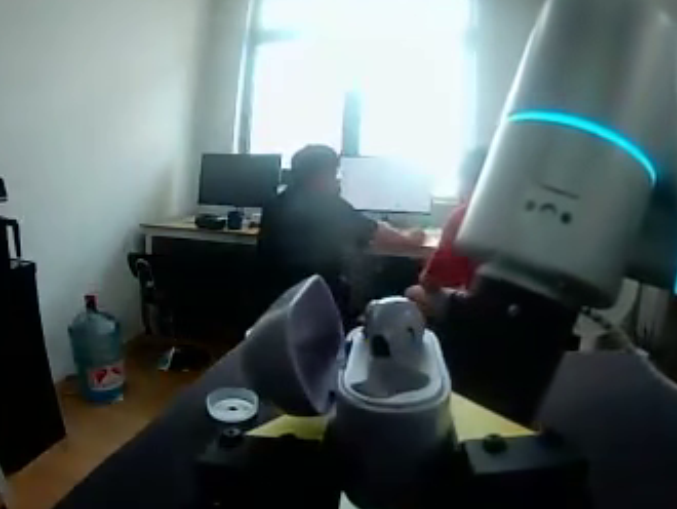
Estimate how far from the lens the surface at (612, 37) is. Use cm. The depth is 17.5 cm.
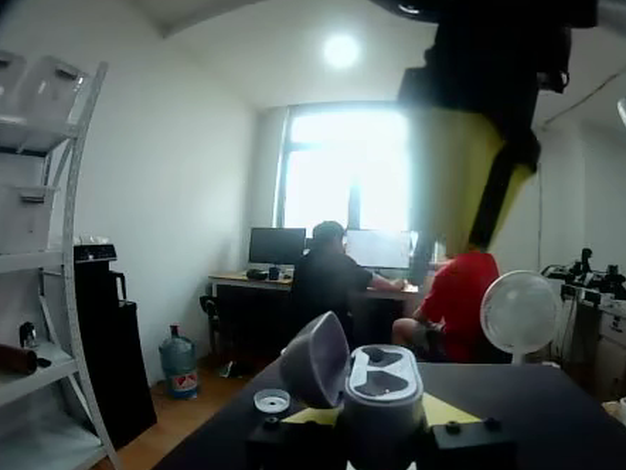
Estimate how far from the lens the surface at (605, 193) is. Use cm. The depth is 160.2 cm.
